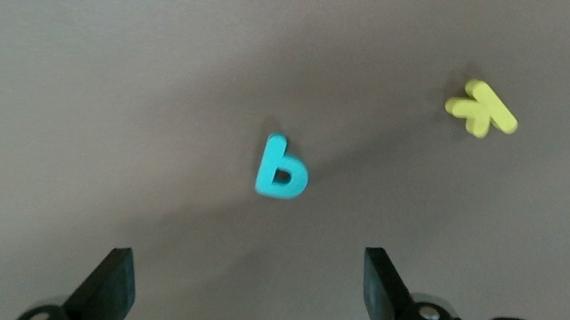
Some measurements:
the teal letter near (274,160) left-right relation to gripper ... right
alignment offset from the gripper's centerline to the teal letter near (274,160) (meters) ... right by 0.010, up by 0.033
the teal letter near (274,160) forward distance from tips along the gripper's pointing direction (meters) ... 0.036
